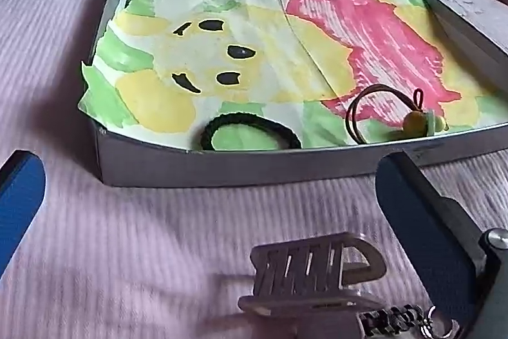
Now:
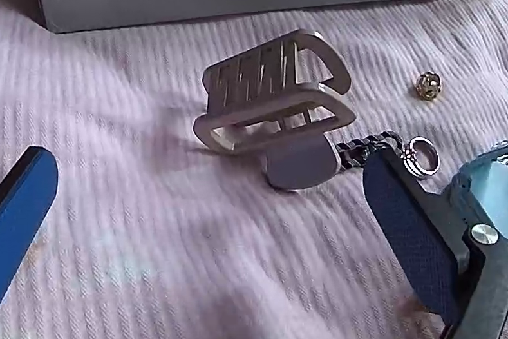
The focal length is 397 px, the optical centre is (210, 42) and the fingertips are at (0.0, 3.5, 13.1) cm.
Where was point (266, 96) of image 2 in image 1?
[310, 294]
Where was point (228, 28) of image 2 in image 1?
[277, 196]
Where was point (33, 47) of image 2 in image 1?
[90, 205]
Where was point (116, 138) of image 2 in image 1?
[165, 306]
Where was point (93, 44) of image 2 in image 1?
[147, 205]
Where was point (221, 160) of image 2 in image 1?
[257, 323]
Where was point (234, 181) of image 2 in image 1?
out of view
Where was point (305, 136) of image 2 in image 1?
[337, 311]
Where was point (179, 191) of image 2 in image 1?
out of view
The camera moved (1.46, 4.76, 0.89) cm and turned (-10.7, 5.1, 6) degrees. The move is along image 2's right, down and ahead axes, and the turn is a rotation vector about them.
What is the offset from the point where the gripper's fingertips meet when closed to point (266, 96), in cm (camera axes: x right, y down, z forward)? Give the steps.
Match in image 1: (310, 294)
Lens distortion: too large to triangulate
Depth by eye ≈ 13.5 cm
Right of the camera = (x - centre x) · depth / focal length = (266 - 210) · 13.5 / 397 = 1.9 cm
Down from the camera = (y - centre y) · depth / focal length = (96 - 42) · 13.5 / 397 = 1.8 cm
Offset = (right, down, depth) - fingertips = (1.9, 1.8, 13.5) - (0.0, 3.5, 13.1) = (1.9, -1.7, 0.4) cm
Between the fingers? maybe
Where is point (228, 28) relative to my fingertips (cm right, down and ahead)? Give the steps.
Match in image 1: (277, 196)
Lens distortion: too large to triangulate
Depth by eye ≈ 20.4 cm
Right of the camera = (x - centre x) · depth / focal length = (228 - 210) · 20.4 / 397 = 0.9 cm
Down from the camera = (y - centre y) · depth / focal length = (28 - 42) · 20.4 / 397 = -0.7 cm
Offset = (right, down, depth) - fingertips = (0.9, -0.7, 20.4) - (0.0, 3.5, 13.1) = (0.9, -4.2, 7.3) cm
Between the fingers? no
